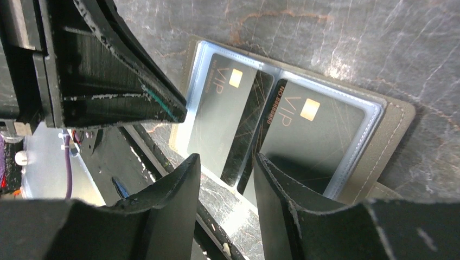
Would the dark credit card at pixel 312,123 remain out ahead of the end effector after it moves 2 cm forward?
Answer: nope
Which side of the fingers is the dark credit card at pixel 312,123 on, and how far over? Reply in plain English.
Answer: Compared with the fingertips, the dark credit card at pixel 312,123 sits off to the side by 1.9 in right.
